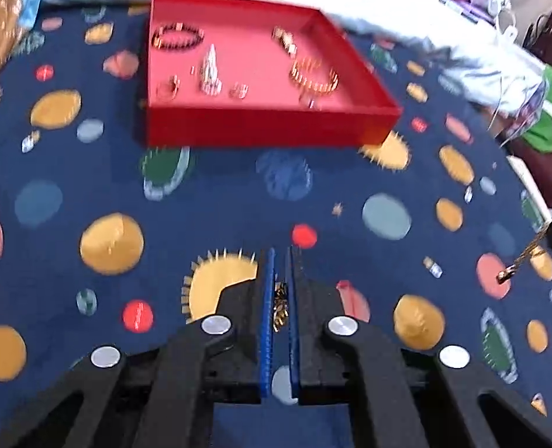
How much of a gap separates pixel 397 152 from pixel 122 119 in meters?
0.29

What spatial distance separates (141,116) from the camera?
1.000ft

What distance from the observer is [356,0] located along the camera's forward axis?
55.2 centimetres

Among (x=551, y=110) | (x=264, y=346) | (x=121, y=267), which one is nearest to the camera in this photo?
(x=264, y=346)

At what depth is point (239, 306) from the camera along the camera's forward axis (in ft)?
0.31

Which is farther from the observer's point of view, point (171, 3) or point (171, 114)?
point (171, 3)

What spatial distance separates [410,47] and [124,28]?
19.45 inches

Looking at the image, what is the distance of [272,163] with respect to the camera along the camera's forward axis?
31.3 cm

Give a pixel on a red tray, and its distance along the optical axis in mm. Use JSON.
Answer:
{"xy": [268, 130], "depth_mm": 303}

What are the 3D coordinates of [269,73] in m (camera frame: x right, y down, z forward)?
(-0.007, -0.175, 0.394)

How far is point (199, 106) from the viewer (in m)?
0.26

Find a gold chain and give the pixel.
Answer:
[280,308]

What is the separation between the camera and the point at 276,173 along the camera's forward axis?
0.31 meters

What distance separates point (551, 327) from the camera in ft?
0.97

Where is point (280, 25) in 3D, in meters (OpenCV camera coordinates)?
(0.007, -0.279, 0.453)

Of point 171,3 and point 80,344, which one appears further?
point 171,3

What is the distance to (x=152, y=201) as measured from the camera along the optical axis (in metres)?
0.26

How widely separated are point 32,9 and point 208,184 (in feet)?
1.19

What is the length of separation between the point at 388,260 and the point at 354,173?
94 millimetres
